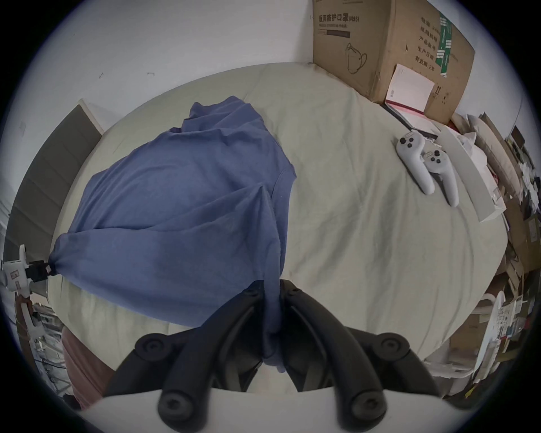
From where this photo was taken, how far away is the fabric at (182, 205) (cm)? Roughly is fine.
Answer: 20
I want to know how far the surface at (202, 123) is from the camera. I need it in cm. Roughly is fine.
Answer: 28
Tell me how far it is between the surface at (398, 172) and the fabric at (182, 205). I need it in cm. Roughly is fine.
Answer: 35
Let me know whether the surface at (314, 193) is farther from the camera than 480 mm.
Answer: No
